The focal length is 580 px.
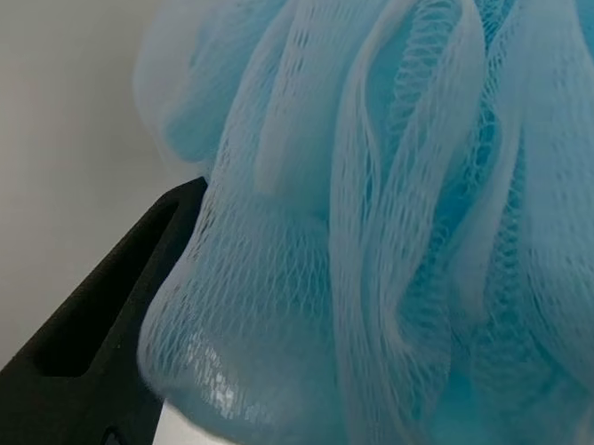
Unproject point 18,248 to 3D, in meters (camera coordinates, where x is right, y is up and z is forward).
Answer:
(-0.082, -0.008, 0.187)

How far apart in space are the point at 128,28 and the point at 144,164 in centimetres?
3.8

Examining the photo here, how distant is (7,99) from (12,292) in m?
0.058

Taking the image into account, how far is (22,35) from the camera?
17.4 cm

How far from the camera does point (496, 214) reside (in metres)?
0.071

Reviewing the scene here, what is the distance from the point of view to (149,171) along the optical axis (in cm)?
17.9

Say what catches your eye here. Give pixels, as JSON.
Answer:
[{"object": "pouf", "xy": [486, 201]}]

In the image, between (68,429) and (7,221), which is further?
(7,221)

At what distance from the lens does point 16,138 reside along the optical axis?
18.0cm

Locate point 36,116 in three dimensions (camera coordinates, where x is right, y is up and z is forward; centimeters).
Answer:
(-7.3, 3.0, 17.8)

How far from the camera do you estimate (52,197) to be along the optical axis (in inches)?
7.20

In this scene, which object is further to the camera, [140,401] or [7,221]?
[7,221]

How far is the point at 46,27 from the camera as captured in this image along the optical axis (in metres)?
0.173

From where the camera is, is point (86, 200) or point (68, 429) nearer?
point (68, 429)

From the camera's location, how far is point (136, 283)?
10.0cm

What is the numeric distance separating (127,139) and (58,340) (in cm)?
9.9

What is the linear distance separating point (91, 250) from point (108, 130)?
3.7 cm

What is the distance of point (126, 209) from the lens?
0.598 feet
